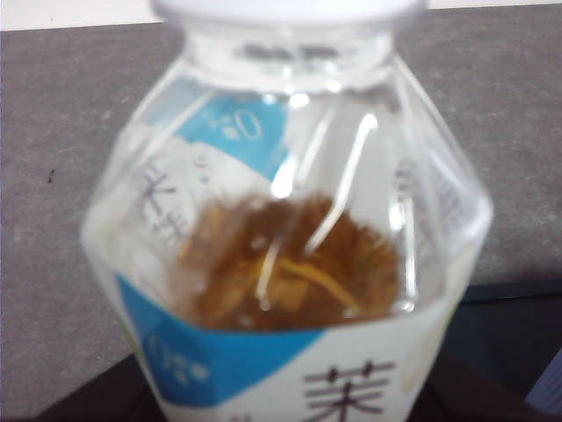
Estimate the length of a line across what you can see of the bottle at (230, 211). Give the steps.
Physical span ≈ 29.9 cm
Opposite edges: (88, 211), (491, 211)
Span in pixels = 491 - 88 = 403 px
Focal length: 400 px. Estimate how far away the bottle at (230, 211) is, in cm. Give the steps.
Distance from the camera = focal length * physical span / span in pixels = 400 * 29.9 / 403 = 29.7 cm
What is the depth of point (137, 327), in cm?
7.7
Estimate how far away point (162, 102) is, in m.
0.402
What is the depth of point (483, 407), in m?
0.068
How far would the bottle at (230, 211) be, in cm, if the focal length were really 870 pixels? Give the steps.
Distance from the camera = focal length * physical span / span in pixels = 870 * 29.9 / 403 = 64.5 cm
